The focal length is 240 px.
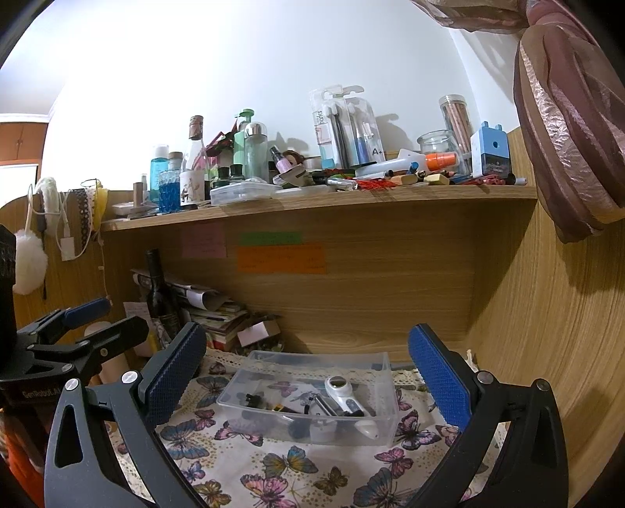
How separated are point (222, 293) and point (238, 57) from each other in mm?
639

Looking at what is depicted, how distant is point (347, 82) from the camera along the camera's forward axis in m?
0.416

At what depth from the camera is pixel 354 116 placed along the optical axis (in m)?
0.383

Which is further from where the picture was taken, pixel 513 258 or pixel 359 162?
pixel 359 162

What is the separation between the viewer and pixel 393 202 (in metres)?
0.238

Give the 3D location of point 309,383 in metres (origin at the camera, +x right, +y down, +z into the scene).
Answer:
(0.007, 0.244, 0.432)

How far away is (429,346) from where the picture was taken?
0.284 ft

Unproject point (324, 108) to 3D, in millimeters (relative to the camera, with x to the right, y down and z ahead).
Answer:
(35, -279, 383)

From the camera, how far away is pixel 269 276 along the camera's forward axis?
532 millimetres

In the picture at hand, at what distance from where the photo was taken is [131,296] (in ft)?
1.569

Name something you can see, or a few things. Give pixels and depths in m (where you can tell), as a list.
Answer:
- cloth (274,473)
- shelf (313,199): 0.258 m

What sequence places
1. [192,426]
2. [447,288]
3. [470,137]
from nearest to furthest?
[470,137], [192,426], [447,288]

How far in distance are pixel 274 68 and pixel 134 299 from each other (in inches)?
26.12

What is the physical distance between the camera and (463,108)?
294 mm

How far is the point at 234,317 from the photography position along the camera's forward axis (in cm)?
48.3

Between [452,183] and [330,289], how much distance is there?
0.333 metres

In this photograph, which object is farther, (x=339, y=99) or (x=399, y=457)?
(x=339, y=99)

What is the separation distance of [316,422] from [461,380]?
268 mm
